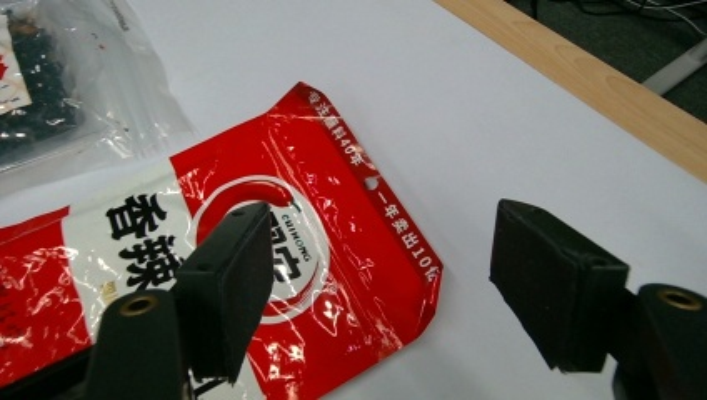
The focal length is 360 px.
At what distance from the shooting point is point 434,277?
0.572ft

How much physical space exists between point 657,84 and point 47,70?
1.507 meters

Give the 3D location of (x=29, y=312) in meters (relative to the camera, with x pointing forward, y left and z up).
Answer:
(0.160, 0.144, -0.050)

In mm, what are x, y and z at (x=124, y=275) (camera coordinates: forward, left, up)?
(172, 110, -36)

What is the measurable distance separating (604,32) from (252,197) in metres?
1.599

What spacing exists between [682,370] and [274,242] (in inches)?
6.39

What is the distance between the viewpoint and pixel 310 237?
0.618 ft

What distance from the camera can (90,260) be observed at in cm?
17.4

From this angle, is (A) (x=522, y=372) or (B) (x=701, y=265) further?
(B) (x=701, y=265)

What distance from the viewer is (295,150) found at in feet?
0.691

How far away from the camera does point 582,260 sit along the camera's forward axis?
68 mm

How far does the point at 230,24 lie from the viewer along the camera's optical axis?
281 millimetres

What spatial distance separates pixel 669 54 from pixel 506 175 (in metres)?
1.529

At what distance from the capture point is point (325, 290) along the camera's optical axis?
17.5 centimetres

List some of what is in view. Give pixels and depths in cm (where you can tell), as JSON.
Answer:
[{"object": "red seasoning packet", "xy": [356, 257], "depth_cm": 18.3}, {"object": "white label", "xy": [10, 77]}]

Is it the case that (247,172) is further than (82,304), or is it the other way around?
(247,172)

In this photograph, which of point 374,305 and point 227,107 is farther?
point 227,107

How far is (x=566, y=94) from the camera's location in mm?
250
